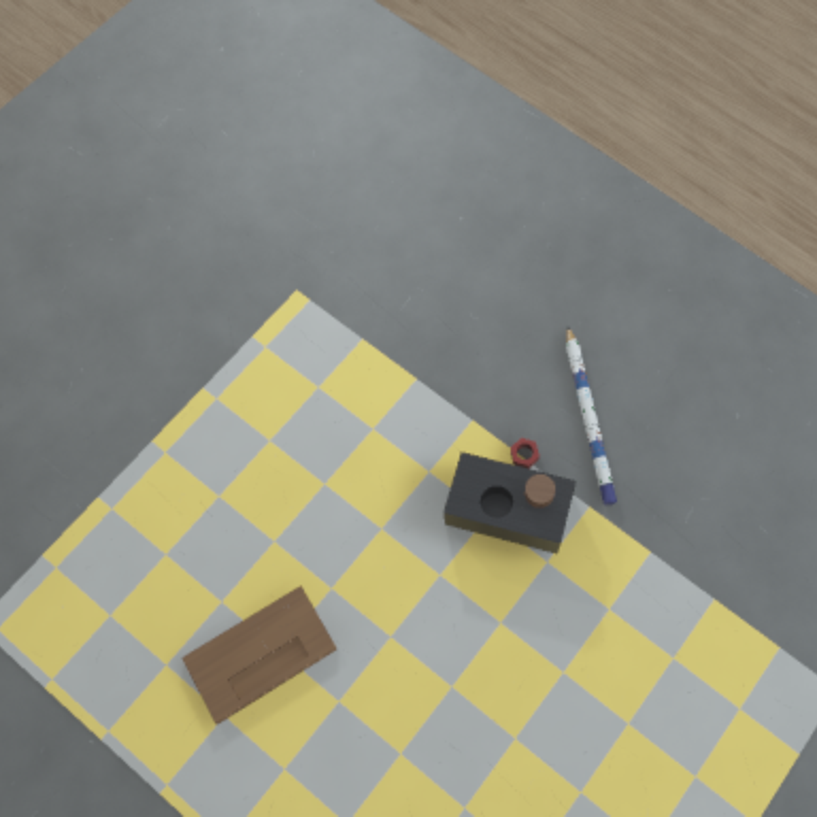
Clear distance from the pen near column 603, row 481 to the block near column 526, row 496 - 2.1 cm
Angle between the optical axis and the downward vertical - 21 deg
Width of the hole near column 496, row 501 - 2.3 cm
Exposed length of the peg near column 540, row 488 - 1.3 cm
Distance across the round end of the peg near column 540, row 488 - 2.0 cm
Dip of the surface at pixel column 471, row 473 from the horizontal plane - 0 deg
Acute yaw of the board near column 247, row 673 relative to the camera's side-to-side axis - 31 deg
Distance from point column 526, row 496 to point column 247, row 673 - 22.3 cm
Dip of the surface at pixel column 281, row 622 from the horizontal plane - 0 deg
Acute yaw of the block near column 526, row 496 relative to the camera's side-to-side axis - 17 deg
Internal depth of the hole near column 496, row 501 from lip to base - 2.0 cm
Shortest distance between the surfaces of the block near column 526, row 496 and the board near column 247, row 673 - 10.8 cm
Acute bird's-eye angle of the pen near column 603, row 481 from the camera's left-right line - 81 deg
